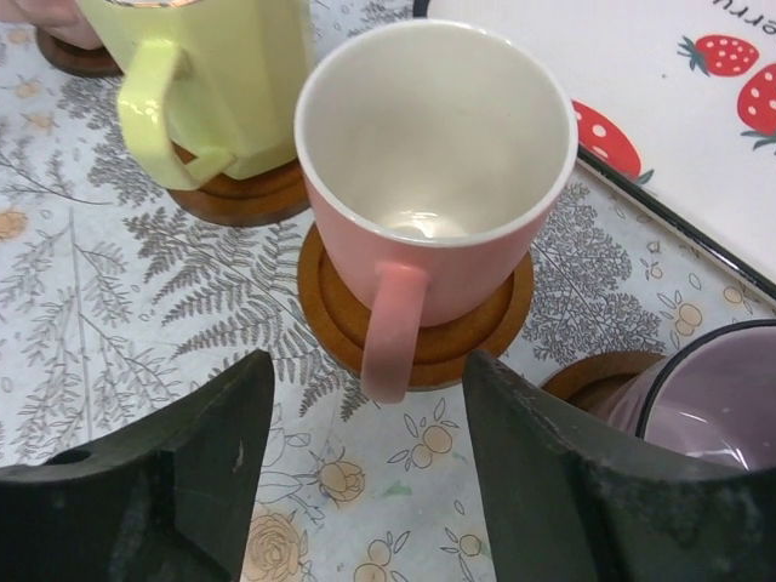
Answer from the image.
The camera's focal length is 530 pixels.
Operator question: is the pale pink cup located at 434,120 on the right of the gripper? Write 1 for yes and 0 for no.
1
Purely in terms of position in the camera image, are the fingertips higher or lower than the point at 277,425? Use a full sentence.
In the camera image, the fingertips appear higher than the point at 277,425.
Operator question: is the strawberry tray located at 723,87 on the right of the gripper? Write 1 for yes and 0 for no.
1
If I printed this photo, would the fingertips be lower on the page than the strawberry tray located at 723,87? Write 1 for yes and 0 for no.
1.
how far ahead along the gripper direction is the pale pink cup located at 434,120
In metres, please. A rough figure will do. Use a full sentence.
Counting only the direction the gripper points, the pale pink cup located at 434,120 is ahead of the jaw tips by 0.09 metres.
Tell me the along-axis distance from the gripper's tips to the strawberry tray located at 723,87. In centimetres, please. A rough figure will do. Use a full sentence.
Counting only the direction the gripper points, the strawberry tray located at 723,87 is ahead of the jaw tips by 19 centimetres.
